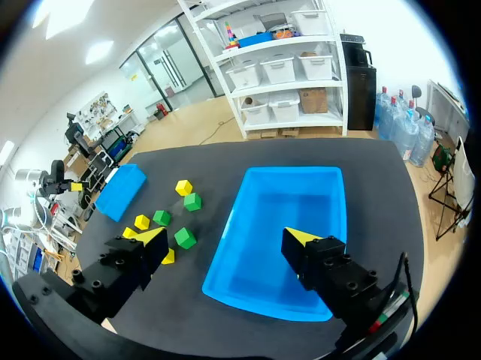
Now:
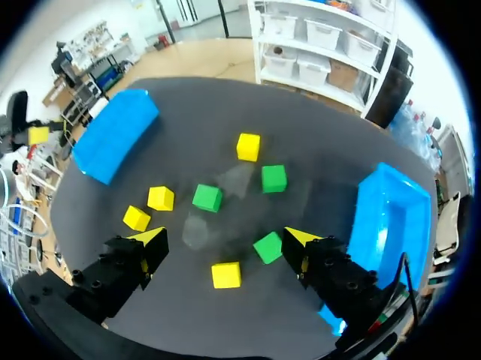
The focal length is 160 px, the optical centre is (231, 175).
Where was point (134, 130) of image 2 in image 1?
[133, 190]
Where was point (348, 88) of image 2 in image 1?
[323, 109]
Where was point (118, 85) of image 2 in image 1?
[127, 155]
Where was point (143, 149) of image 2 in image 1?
[139, 200]
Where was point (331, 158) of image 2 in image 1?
[237, 181]
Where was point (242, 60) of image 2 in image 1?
[229, 117]
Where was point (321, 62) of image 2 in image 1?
[290, 96]
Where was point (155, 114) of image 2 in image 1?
[144, 179]
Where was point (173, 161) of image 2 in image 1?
[152, 204]
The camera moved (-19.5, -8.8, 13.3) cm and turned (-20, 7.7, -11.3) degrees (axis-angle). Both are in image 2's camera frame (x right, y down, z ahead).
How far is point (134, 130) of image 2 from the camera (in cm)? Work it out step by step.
Match in image 1: (133, 190)
Lens distortion: too large to triangulate
Estimated depth ≈ 29.9 cm
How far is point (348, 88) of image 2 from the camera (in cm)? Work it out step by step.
Match in image 1: (323, 109)
Lens distortion: too large to triangulate
Estimated depth ≈ 101.2 cm
